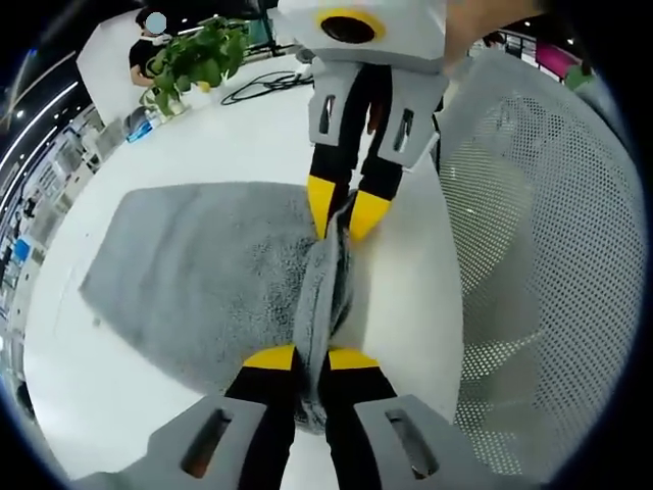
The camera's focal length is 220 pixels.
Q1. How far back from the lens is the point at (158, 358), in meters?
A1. Approximately 0.118 m

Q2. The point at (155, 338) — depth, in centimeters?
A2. Approximately 12.5 cm

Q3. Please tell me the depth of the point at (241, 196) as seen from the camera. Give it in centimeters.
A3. Approximately 18.6 cm

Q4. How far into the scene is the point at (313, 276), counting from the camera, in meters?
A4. Approximately 0.134 m

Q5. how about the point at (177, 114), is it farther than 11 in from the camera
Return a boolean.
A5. True

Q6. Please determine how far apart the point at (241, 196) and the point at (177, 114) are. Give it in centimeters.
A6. Approximately 69.4 cm

